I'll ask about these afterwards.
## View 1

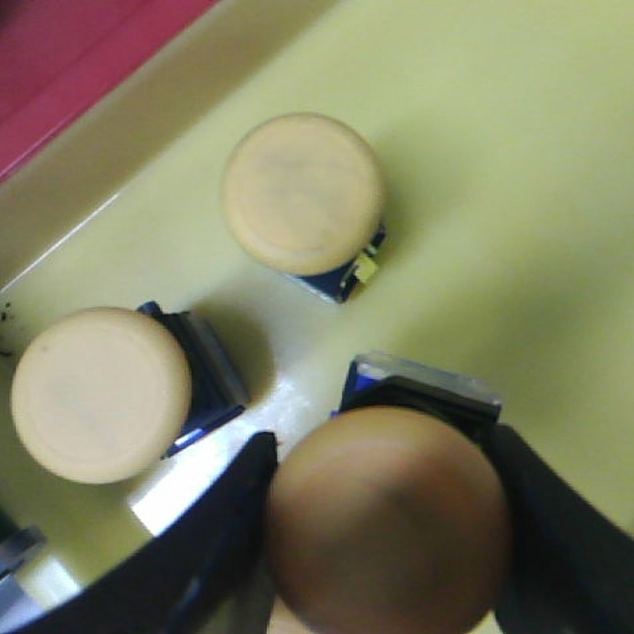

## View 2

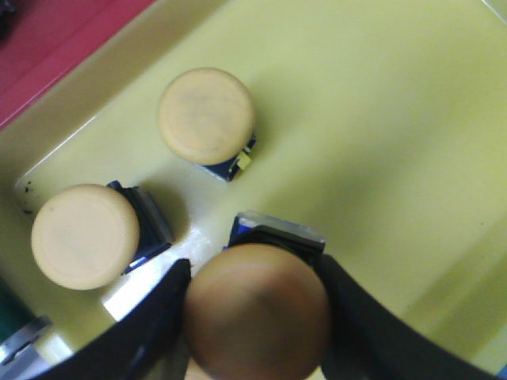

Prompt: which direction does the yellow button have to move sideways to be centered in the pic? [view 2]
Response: right

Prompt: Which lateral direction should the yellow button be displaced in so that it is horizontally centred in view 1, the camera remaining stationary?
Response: right

